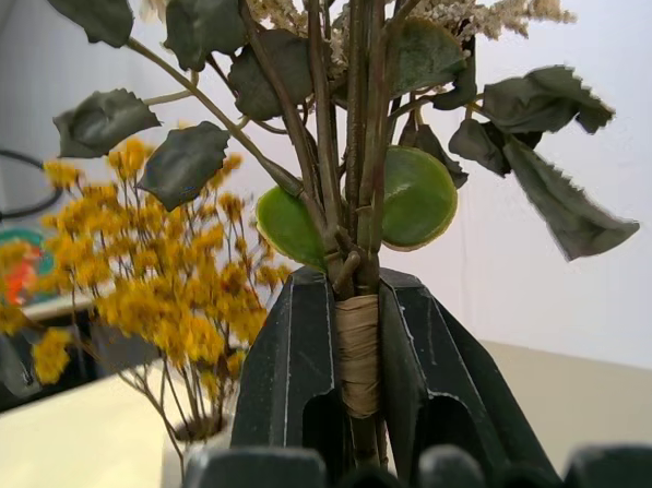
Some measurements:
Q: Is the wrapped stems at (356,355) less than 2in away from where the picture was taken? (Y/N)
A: N
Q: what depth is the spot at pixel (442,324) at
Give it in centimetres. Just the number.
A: 7.5
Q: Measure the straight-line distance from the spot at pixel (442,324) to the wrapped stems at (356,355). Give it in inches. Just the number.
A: 0.7
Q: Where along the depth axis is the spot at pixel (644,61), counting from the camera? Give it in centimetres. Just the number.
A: 51.2
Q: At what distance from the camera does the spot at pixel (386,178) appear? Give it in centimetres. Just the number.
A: 9.8
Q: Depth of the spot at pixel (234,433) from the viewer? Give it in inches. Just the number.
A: 2.4
